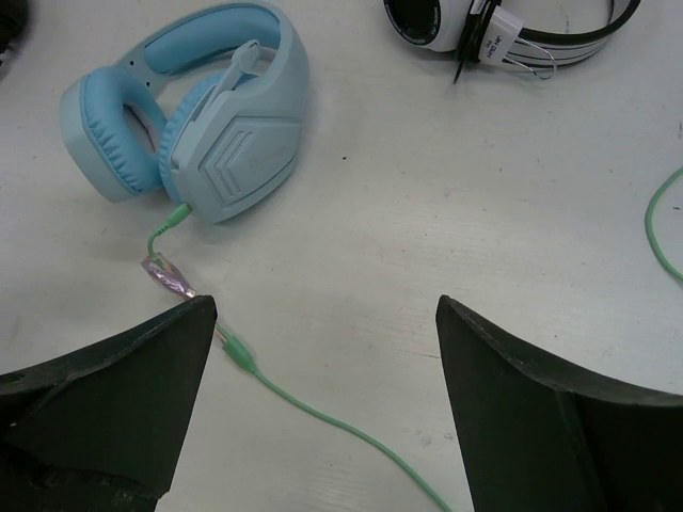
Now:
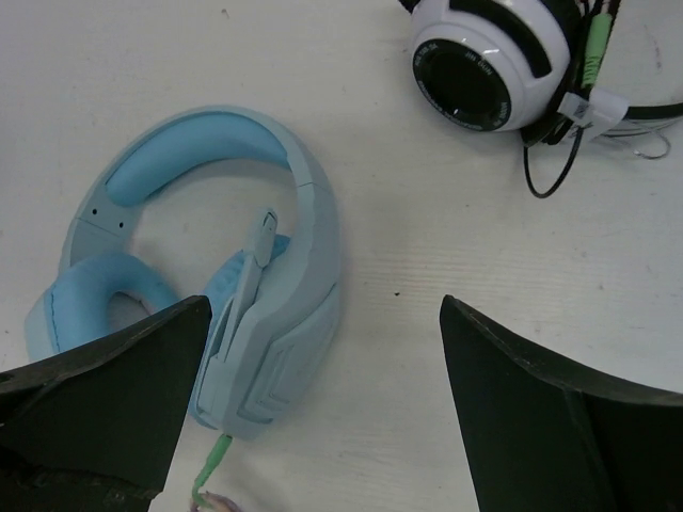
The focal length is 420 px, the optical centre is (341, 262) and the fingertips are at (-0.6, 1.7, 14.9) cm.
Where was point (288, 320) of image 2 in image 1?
[254, 108]
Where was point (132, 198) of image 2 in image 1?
[162, 66]
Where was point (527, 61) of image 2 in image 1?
out of view
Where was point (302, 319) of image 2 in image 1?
[263, 119]
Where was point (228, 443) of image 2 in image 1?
[187, 213]
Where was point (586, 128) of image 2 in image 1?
[496, 43]
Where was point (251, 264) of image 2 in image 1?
[235, 65]
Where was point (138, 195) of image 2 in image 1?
[166, 65]
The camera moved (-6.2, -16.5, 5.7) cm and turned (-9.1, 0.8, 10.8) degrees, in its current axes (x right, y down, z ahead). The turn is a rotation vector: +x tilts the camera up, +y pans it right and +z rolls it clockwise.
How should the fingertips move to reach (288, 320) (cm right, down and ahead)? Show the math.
Same point in image 1: (254, 108)
Lens distortion: small
With the camera's turn undone = (254, 108) rotated by (9.1, -0.8, -10.8) degrees = (205, 48)
Parallax in y = 48 - 320 = -272 px
Pixels from centre = 48 - 262 = -214 px
Depth = (focal length * move down - pixels from centre * move ahead) / parallax = (420 * (-16.5) - (-214) * 5.7) / (-272) = (-6930 - (-1219.8)) / (-272) = -5710.2 / (-272) = 21.0 cm
Right of the camera = (x - centre x) * depth / focal length = (288 - 341) * 21.0 / 420 = -2.6 cm
Down from the camera = (y - centre y) * depth / focal length = (320 - 262) * 21.0 / 420 = 2.9 cm
From the fingertips = (right, down, depth) - fingertips = (-2.6, 2.9, 21.0) - (-0.6, 1.7, 14.9) = (-2.0, 1.2, 6.1) cm
Would the fingertips close on that exact spot? no
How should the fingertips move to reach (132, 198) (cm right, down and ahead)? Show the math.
Same point in image 1: (162, 66)
Lens distortion: small
With the camera's turn undone = (162, 66) rotated by (9.1, -0.8, -10.8) degrees = (96, 19)
Parallax in y = 19 - 198 = -179 px
Pixels from centre = 19 - 262 = -243 px
Depth = (focal length * move down - pixels from centre * move ahead) / parallax = (420 * (-16.5) - (-243) * 5.7) / (-179) = (-6930 - (-1385.1)) / (-179) = -5544.9 / (-179) = 31.0 cm
Right of the camera = (x - centre x) * depth / focal length = (132 - 341) * 31.0 / 420 = -15.4 cm
Down from the camera = (y - centre y) * depth / focal length = (198 - 262) * 31.0 / 420 = -4.7 cm
From the fingertips = (right, down, depth) - fingertips = (-15.4, -4.7, 31.0) - (-0.6, 1.7, 14.9) = (-14.8, -6.4, 16.1) cm
Would the fingertips close on that exact spot? no
